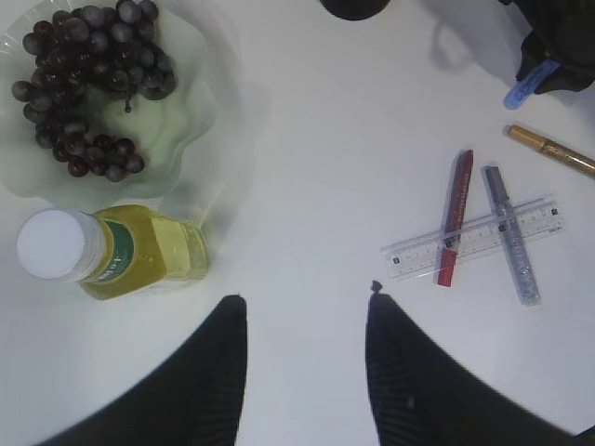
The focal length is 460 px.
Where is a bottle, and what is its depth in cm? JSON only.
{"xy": [121, 250], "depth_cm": 28.4}
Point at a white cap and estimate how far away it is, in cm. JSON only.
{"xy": [60, 242], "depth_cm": 24.5}
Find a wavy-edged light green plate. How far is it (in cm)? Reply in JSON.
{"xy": [165, 125], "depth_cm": 46.7}
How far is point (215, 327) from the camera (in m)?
0.098
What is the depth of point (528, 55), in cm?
41.9
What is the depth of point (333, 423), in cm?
41.9
